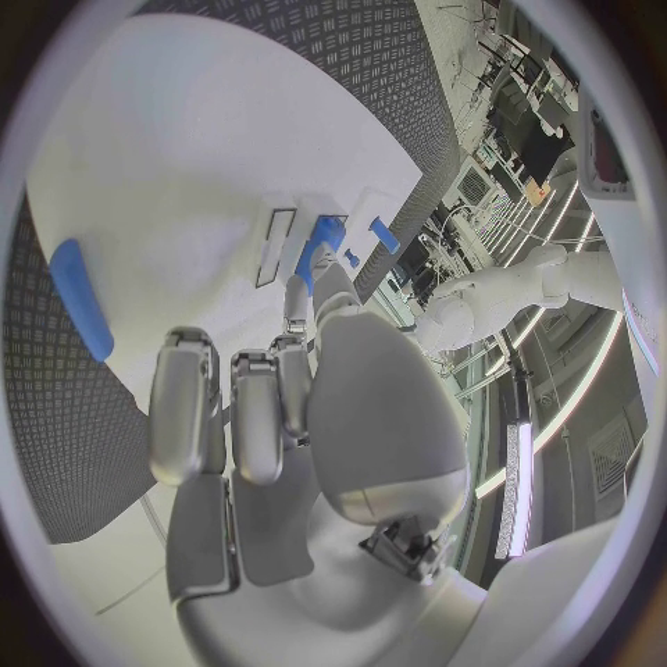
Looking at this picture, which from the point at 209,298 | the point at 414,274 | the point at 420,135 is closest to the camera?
the point at 209,298

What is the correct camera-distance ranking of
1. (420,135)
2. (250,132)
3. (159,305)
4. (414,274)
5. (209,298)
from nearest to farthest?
(250,132) < (159,305) < (209,298) < (420,135) < (414,274)

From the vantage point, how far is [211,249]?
9.7 centimetres

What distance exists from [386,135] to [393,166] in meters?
0.049

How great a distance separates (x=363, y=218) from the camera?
0.695 feet

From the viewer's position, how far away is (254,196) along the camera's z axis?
9.5cm

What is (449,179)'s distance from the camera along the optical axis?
1.286 feet

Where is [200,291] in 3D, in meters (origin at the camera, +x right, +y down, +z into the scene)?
(-0.087, -0.023, 0.110)

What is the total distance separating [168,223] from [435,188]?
504 mm

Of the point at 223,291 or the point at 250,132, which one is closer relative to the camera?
the point at 250,132

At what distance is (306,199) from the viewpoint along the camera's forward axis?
124mm

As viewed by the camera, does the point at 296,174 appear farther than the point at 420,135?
No

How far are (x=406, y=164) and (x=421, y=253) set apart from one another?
157.2 cm

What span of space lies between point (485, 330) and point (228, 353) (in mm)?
426

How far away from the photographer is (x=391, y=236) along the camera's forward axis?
0.221 meters

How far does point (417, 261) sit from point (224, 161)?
1816 millimetres

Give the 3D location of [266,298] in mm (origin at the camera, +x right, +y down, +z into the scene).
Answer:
(-62, -28, 181)

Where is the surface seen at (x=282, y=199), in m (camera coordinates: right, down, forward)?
(-0.029, -0.068, 0.107)

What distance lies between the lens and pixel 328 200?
0.461 ft

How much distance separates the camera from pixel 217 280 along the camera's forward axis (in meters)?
0.116

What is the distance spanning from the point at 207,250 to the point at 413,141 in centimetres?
23.5

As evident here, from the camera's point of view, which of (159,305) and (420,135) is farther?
(420,135)

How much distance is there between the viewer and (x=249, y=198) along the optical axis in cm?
9.3
